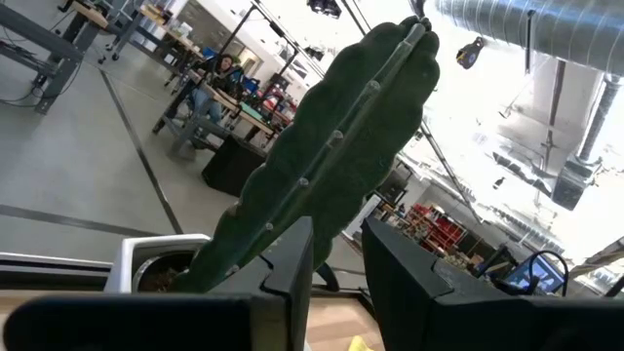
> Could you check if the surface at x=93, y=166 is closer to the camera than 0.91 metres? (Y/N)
N
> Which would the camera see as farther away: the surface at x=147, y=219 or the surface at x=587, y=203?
the surface at x=587, y=203
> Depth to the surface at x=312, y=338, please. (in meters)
0.49 metres
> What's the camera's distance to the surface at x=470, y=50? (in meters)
3.00 metres
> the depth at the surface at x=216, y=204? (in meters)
2.86 metres
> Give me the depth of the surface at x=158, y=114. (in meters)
3.81 metres
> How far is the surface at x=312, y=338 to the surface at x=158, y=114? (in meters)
3.95 metres
